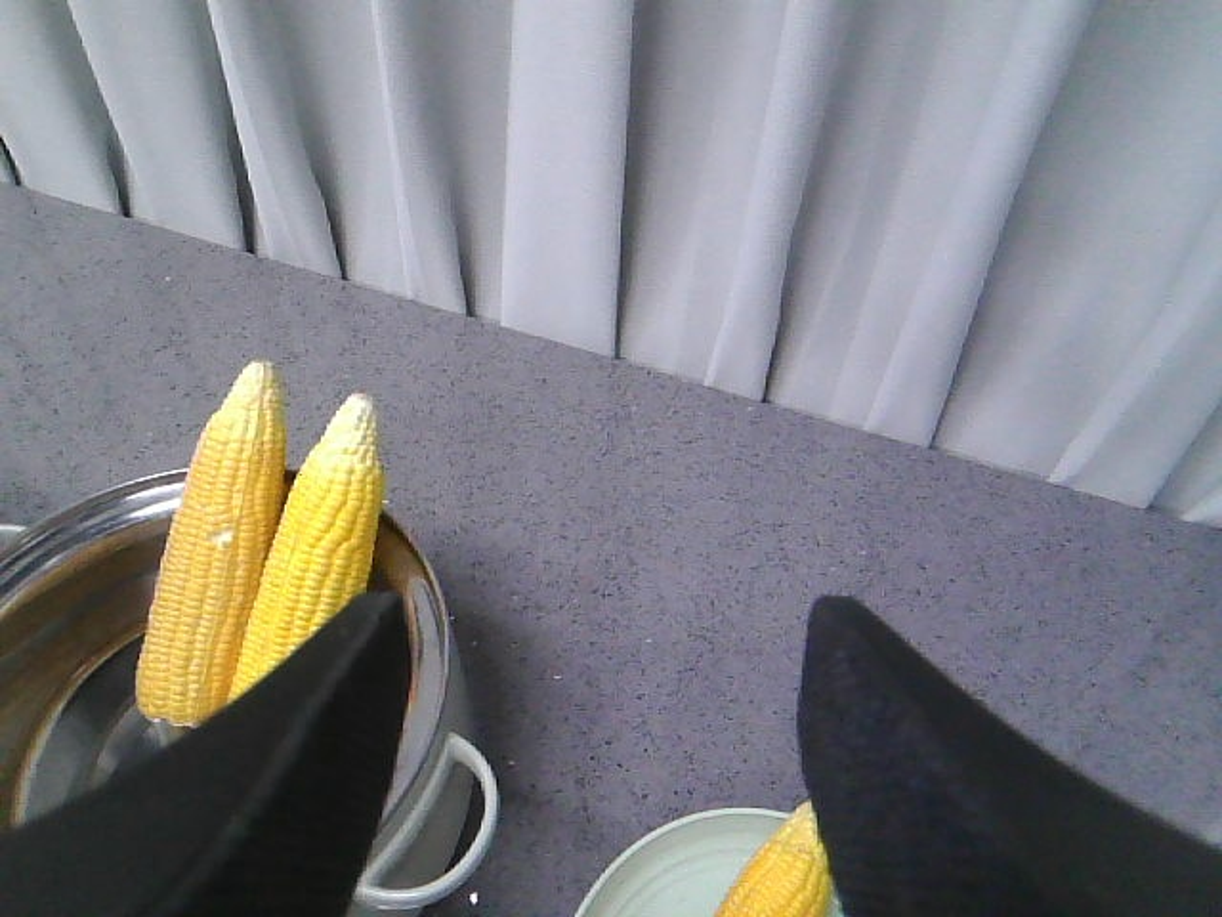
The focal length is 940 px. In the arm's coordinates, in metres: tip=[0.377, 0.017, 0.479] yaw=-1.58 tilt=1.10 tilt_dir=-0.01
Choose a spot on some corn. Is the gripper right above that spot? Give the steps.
Corn: pixel (222, 526)
Where the gripper would land: below the picture
Error right in the picture ≈ -0.177 m
Error up in the picture ≈ 0.205 m
Picture right, in the arm's axes = (cos(yaw), sin(yaw)) = (cos(-1.58), sin(-1.58)) = (-0.009, -1.000)
Picture up, in the arm's axes = (-sin(yaw), cos(yaw)) = (1.000, -0.009)
Move = error right · picture right + error up · picture up = -0.177 · (-0.009, -1.000) + 0.205 · (1.000, -0.009) = (0.207, 0.175) m
Goal = tip + move = (0.377, 0.017) + (0.207, 0.175) = (0.584, 0.192) m
Length of the move = √(0.207² + 0.175²) = 0.271 m
Lined up (within 0.02 m)? 0.271 ≥ 0.02, so no
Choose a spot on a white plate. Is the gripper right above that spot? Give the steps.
White plate: pixel (676, 874)
Where the gripper would land: below the picture
Error right in the picture ≈ 0.039 m
Error up in the picture ≈ 0.096 m
Picture right, in the arm's axes = (cos(yaw), sin(yaw)) = (cos(-1.58), sin(-1.58)) = (-0.009, -1.000)
Picture up, in the arm's axes = (-sin(yaw), cos(yaw)) = (1.000, -0.009)
Move = error right · picture right + error up · picture up = 0.039 · (-0.009, -1.000) + 0.096 · (1.000, -0.009) = (0.096, -0.040) m
Goal = tip + move = (0.377, 0.017) + (0.096, -0.040) = (0.473, -0.023) m
Length of the move = √(0.096² + (-0.040)²) = 0.104 m
Lined up (within 0.02 m)? 0.104 ≥ 0.02, so no
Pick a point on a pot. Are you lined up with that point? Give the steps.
Pot: pixel (79, 572)
Where the gripper would land: below the picture
Error right in the picture ≈ -0.257 m
Error up in the picture ≈ 0.206 m
Picture right, in the arm's axes = (cos(yaw), sin(yaw)) = (cos(-1.58), sin(-1.58)) = (-0.009, -1.000)
Picture up, in the arm's axes = (-sin(yaw), cos(yaw)) = (1.000, -0.009)
Move = error right · picture right + error up · picture up = -0.257 · (-0.009, -1.000) + 0.206 · (1.000, -0.009) = (0.208, 0.255) m
Goal = tip + move = (0.377, 0.017) + (0.208, 0.255) = (0.585, 0.272) m
Length of the move = √(0.208² + 0.255²) = 0.329 m
Lined up (within 0.02 m)? 0.329 ≥ 0.02, so no
